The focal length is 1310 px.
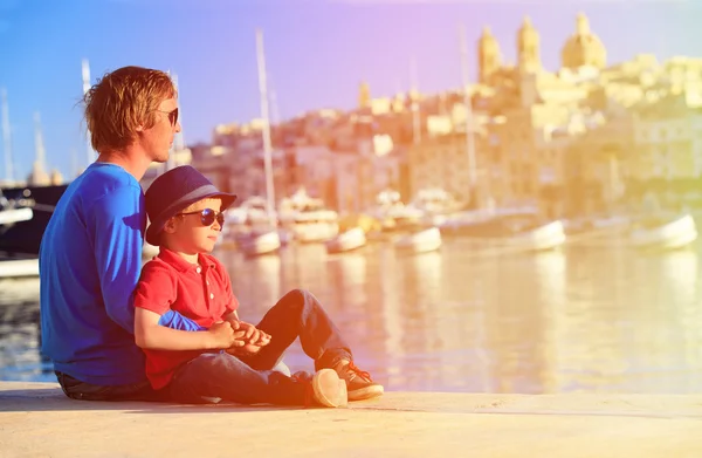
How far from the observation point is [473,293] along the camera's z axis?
16750 millimetres

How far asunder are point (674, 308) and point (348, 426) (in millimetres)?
11955

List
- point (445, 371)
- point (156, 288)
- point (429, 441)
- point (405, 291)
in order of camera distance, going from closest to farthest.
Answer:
point (429, 441)
point (156, 288)
point (445, 371)
point (405, 291)

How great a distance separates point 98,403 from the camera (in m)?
2.36

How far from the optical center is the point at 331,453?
178 cm

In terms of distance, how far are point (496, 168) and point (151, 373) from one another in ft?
126

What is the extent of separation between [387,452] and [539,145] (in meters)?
37.2

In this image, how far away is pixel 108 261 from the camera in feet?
7.16

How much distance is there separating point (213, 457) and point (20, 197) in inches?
729

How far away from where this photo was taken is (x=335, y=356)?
2.35 metres

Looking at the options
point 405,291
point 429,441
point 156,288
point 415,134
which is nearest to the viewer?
point 429,441

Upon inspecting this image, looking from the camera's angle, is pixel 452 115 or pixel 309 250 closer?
pixel 309 250

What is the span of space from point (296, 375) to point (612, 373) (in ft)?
16.6

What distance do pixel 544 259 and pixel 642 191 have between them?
466 inches

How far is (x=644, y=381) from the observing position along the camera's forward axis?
664 centimetres

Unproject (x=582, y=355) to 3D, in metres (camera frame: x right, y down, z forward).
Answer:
(1.50, 0.82, 8.52)

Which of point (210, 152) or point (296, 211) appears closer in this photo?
point (296, 211)

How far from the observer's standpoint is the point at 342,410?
2.20 meters

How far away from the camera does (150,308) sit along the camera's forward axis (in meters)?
2.17

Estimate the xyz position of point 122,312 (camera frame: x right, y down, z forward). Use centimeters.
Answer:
(-38, 14, 220)

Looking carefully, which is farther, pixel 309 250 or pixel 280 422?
pixel 309 250

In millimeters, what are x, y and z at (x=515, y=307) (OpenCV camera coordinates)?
(1789, 853, 14281)

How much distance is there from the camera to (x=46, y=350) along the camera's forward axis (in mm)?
2412
